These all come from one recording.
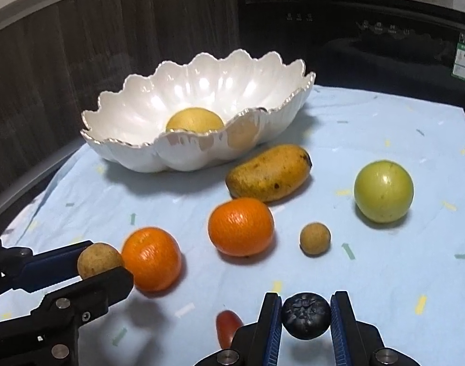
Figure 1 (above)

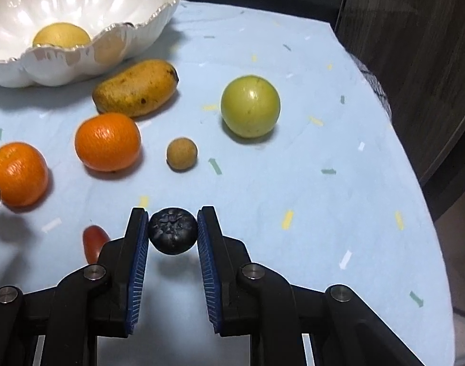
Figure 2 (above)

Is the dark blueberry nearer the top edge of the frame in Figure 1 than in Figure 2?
no

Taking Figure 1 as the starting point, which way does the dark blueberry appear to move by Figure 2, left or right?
left

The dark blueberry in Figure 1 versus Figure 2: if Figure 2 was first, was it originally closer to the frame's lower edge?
no

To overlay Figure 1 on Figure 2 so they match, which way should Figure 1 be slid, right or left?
left

